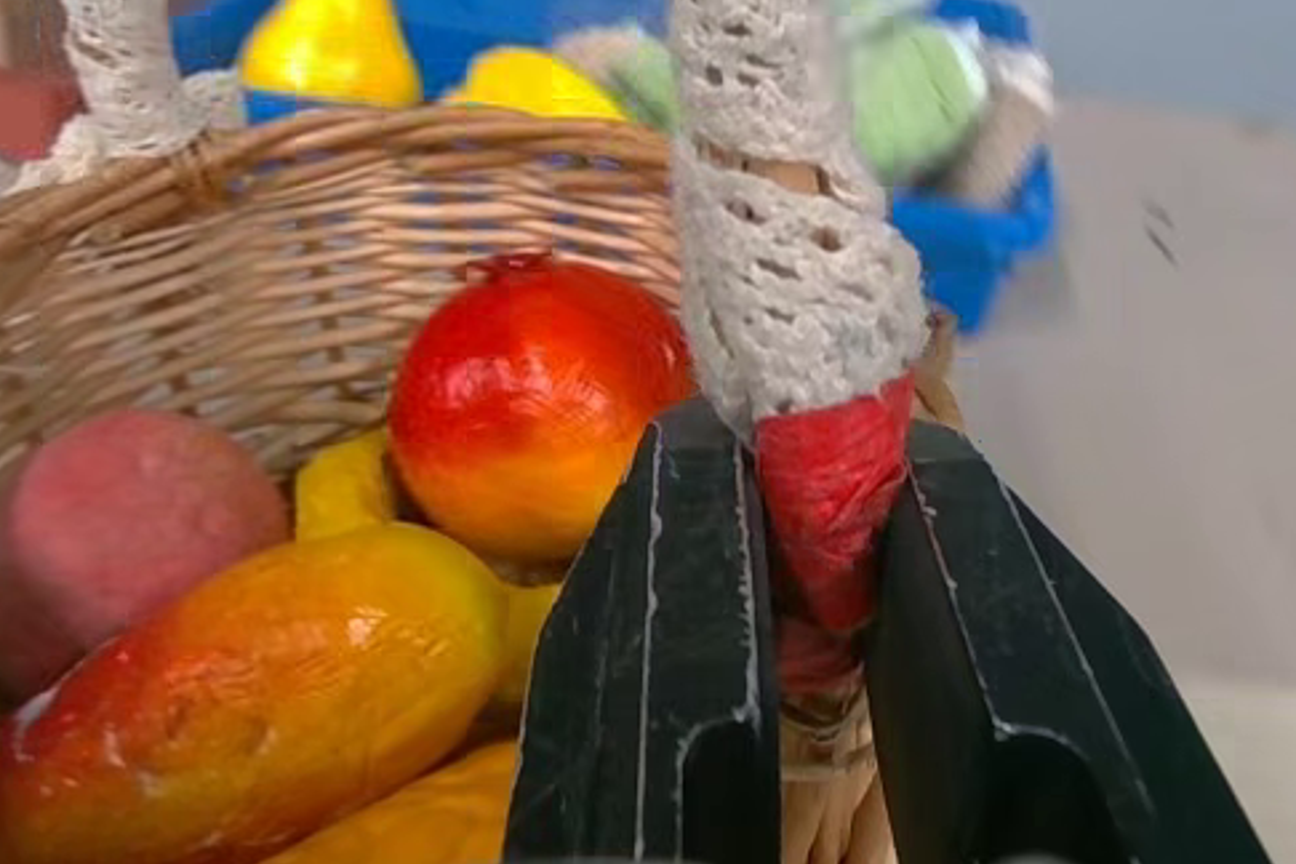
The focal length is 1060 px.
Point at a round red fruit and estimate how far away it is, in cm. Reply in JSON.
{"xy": [534, 401], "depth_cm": 21.3}
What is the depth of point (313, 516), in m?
0.238
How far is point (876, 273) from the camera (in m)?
0.074
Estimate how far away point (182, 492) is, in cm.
21.2
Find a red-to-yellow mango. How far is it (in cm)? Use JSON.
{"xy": [198, 700], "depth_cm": 16.3}
